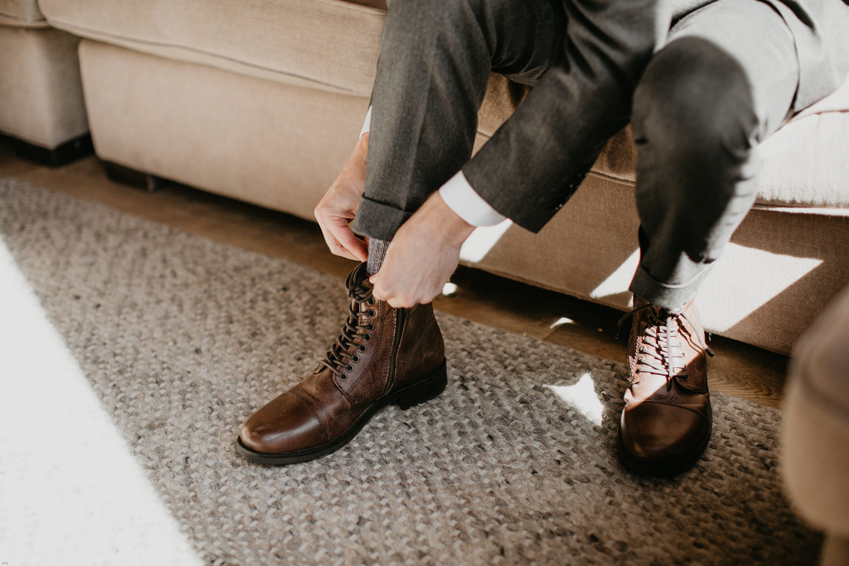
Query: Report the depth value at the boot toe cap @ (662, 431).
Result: 82.2 cm
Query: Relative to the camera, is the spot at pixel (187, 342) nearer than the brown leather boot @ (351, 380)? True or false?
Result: false
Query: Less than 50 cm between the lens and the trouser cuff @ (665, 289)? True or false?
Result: false
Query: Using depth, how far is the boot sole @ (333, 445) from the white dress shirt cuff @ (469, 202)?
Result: 37.6 cm
